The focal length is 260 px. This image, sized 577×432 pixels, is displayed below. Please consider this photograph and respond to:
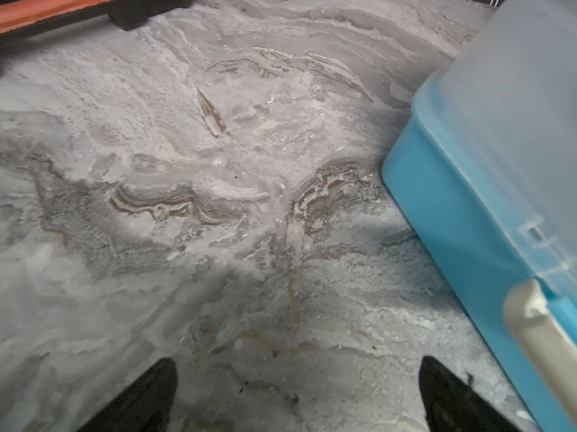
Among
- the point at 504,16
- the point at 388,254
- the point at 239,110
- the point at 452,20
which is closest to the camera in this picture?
the point at 504,16

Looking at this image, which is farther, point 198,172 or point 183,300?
point 198,172

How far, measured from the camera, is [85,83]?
20.2cm

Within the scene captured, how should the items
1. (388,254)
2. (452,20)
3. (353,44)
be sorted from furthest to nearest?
(452,20) → (353,44) → (388,254)

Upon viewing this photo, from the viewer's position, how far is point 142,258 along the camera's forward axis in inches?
6.39

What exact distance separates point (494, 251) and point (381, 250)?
66 millimetres

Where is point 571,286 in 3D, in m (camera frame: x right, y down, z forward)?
(0.109, 0.025, 0.096)

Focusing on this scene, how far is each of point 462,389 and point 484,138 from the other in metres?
0.100

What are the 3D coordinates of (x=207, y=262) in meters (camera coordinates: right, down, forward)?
(-0.051, 0.027, 0.166)

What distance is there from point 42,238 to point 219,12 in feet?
0.805

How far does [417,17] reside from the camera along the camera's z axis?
303mm

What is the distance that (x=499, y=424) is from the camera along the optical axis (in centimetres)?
6.2

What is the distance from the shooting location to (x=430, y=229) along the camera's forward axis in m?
0.168

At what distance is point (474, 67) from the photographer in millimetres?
114

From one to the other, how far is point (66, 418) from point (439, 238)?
0.220 meters

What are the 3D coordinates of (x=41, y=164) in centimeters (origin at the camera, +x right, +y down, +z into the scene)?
(-16.4, -3.2, 17.6)

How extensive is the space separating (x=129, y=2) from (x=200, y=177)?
16.8 centimetres

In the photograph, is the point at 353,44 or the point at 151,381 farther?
the point at 353,44

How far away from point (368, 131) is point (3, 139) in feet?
0.879

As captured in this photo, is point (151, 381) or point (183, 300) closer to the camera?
point (151, 381)

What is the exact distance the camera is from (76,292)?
6.00 inches

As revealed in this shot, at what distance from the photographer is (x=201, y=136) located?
198 mm

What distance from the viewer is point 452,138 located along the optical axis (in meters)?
0.126
